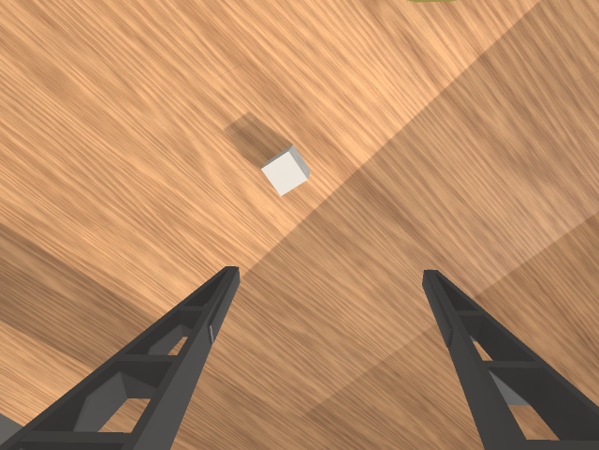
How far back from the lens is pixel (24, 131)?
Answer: About 0.270 m.
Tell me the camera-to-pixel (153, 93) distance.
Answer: About 0.248 m.
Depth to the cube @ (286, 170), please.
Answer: About 0.235 m.
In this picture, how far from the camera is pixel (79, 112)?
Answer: About 0.260 m.
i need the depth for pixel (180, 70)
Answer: About 0.240 m.
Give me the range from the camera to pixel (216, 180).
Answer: About 0.267 m.
